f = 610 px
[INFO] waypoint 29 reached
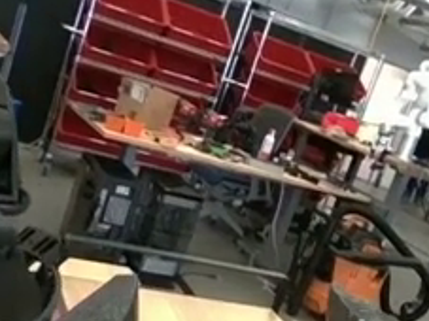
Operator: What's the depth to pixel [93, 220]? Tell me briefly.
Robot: Roughly 2.81 m from the viewpoint.
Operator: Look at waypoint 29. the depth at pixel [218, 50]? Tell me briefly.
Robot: 4.24 m or so.
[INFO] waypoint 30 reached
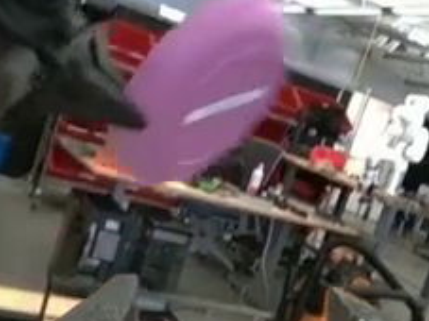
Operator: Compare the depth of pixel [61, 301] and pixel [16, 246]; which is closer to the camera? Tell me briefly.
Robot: Pixel [61, 301], it seems.
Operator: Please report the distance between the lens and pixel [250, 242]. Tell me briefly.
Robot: Roughly 3.91 m from the viewpoint.
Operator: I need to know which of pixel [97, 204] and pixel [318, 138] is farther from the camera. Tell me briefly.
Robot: Pixel [318, 138] is the farther one.
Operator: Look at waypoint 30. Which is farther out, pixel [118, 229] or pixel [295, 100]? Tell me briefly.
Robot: Looks like pixel [295, 100].
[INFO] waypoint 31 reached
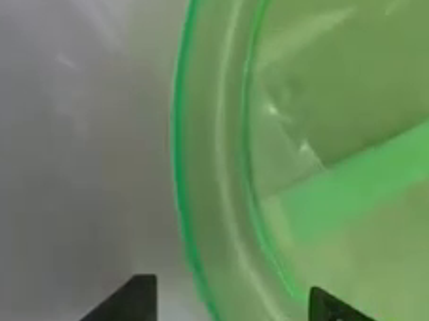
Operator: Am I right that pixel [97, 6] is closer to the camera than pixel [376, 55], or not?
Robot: yes
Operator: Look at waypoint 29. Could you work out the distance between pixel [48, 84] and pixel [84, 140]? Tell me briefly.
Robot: It's about 0.55 m.
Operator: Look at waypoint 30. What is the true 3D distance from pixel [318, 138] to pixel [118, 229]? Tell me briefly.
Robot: Around 2.15 m.
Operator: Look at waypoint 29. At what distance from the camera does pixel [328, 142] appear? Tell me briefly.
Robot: I'd estimate 4.12 m.
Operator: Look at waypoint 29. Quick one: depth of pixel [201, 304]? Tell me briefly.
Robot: 0.49 m.
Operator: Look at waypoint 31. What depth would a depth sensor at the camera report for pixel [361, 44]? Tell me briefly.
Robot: I'd estimate 0.13 m.
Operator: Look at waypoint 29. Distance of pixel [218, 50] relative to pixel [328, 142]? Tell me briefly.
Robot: Just about 0.97 m.
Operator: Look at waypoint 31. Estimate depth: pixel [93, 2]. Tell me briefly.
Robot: Close to 0.11 m.
